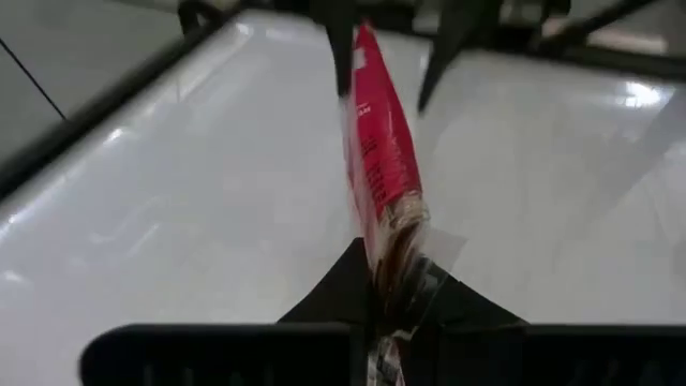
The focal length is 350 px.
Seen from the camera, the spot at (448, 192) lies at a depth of thirty-four centimetres.
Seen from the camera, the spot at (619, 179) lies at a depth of thirty-six centimetres.
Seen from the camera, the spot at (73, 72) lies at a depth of two hundred four centimetres.
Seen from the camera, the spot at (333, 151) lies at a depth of thirty-seven centimetres.
